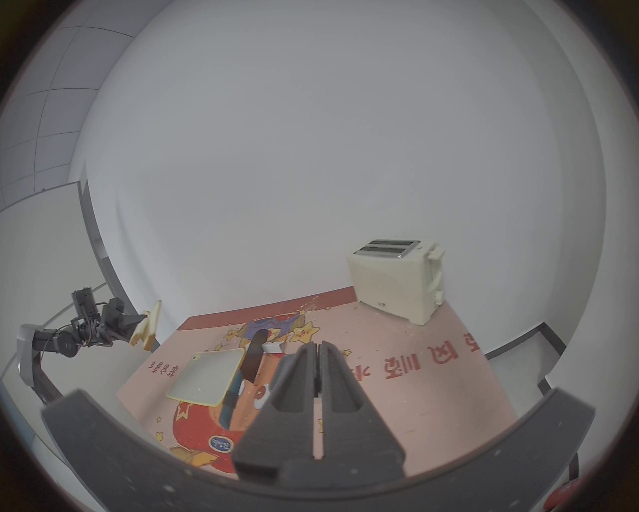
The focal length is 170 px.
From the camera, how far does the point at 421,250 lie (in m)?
0.323

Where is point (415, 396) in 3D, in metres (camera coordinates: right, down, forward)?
(0.159, 0.228, 0.211)

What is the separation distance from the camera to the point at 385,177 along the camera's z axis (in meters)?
0.452

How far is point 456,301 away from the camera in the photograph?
53.6 centimetres

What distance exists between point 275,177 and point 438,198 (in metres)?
0.503

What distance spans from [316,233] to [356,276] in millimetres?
188

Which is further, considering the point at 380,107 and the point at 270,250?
the point at 270,250

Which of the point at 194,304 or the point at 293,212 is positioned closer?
the point at 293,212

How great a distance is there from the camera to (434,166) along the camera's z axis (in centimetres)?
41.1

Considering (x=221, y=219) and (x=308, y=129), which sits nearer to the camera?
(x=308, y=129)

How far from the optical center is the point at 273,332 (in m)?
0.505

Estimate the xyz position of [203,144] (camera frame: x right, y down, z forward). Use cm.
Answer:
(-41.6, -40.7, 49.5)

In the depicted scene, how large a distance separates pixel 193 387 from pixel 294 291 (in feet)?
1.480

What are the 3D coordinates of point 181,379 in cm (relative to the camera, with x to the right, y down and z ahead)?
(-42.4, 38.3, 38.4)

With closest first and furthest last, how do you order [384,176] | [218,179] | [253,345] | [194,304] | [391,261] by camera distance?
1. [391,261]
2. [253,345]
3. [384,176]
4. [218,179]
5. [194,304]

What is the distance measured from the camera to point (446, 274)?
51.1cm

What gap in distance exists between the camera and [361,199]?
486mm

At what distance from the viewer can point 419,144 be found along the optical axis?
0.399 metres

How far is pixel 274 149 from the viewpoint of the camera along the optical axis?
0.473 metres

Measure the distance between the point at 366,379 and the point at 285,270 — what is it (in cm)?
43.3

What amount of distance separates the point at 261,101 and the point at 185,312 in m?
1.090

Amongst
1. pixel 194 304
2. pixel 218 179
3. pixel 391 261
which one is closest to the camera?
pixel 391 261

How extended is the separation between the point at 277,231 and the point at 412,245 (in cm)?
40.8
